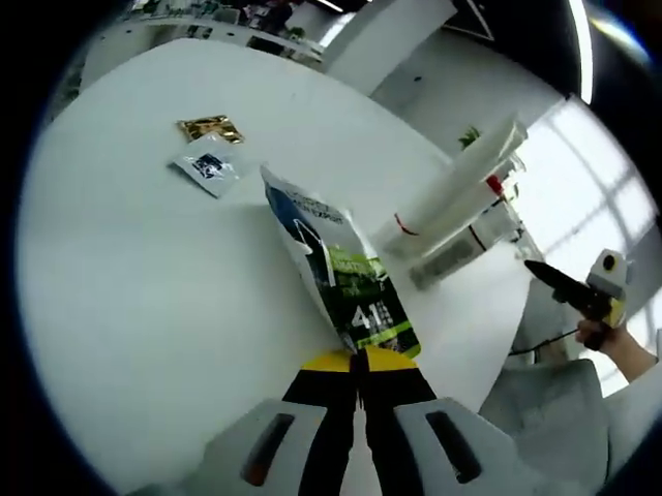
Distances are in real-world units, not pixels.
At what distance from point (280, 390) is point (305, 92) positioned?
552 millimetres

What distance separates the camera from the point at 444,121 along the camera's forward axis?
2.174 meters

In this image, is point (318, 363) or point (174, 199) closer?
point (318, 363)

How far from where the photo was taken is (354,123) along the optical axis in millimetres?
441

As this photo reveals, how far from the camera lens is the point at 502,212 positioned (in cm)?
15.2

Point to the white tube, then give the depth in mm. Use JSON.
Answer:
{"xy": [455, 186], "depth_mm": 161}

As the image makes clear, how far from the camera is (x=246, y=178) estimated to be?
163 millimetres

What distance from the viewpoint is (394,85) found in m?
2.490

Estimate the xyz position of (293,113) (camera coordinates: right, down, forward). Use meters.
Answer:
(-0.095, -0.229, 0.290)

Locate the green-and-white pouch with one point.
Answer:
(347,279)

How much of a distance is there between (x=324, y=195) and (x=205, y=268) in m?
0.137

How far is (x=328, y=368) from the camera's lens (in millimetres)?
85

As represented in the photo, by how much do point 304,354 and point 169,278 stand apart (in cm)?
9.1

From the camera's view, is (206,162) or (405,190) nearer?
(206,162)

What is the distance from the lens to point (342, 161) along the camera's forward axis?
0.928ft

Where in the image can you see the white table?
(124, 311)

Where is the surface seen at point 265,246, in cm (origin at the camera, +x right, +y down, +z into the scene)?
(-5.9, -0.6, 14.1)

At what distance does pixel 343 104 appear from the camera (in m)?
0.512

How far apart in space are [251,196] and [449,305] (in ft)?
0.793

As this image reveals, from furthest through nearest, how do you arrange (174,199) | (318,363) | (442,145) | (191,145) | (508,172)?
(442,145), (508,172), (191,145), (174,199), (318,363)

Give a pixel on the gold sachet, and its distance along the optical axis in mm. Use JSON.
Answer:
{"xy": [207, 127], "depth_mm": 162}
